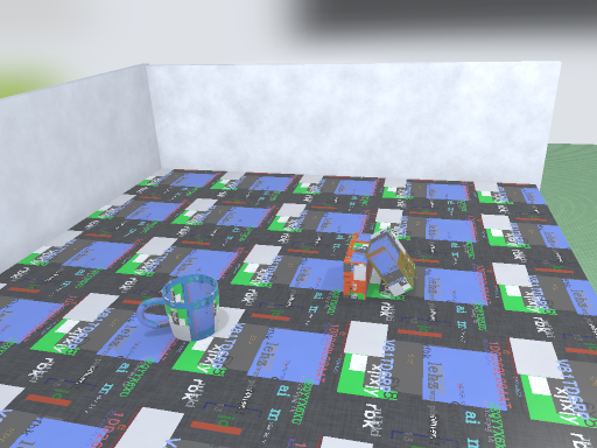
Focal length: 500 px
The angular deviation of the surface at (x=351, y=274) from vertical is 0 deg.
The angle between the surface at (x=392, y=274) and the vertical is 0 deg.
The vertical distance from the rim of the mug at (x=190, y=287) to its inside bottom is 2.5in.
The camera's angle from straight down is 66 deg.
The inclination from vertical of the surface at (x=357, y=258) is 88 deg.
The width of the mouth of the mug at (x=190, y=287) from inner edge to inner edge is 2.9in.
